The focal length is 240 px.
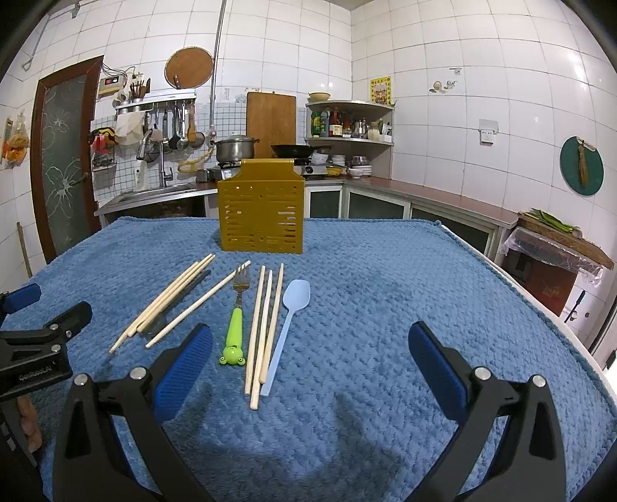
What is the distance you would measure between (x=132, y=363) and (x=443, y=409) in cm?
25.6

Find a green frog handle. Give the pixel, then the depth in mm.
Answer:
[236, 324], 236 mm

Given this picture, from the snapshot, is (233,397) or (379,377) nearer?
(233,397)

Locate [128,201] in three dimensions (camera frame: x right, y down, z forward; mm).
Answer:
(-923, -269, 941)

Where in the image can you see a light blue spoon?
[296, 296]

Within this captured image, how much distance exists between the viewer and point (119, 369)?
15.8 cm

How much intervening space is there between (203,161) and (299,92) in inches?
39.73

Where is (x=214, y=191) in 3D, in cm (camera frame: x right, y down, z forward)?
(-48.3, -31.8, 112.2)

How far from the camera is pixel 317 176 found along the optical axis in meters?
1.554

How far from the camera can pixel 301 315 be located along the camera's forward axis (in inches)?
10.68

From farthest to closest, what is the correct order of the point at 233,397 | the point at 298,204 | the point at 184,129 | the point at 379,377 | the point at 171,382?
the point at 184,129
the point at 298,204
the point at 379,377
the point at 233,397
the point at 171,382

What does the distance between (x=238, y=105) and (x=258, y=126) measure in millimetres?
239

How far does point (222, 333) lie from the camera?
234 millimetres

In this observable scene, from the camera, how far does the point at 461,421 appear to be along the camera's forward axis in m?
0.049

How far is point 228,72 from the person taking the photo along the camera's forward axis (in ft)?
4.381

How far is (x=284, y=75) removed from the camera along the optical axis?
1.566m

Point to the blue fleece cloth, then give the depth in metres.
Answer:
[405, 294], 0.313 metres

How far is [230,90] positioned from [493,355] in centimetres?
198.2

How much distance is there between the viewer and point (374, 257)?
1.392ft
